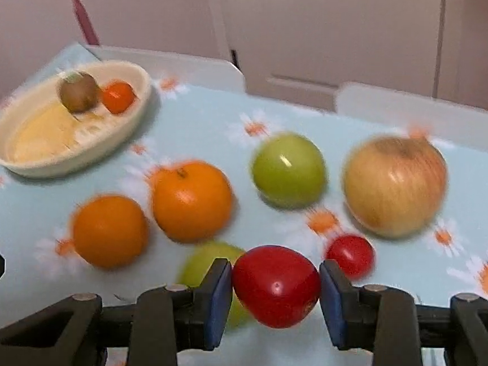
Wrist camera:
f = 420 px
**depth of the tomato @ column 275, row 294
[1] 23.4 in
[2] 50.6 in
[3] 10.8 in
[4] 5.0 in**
[4] 5.0 in

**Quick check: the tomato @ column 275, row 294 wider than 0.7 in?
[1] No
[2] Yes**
[2] Yes

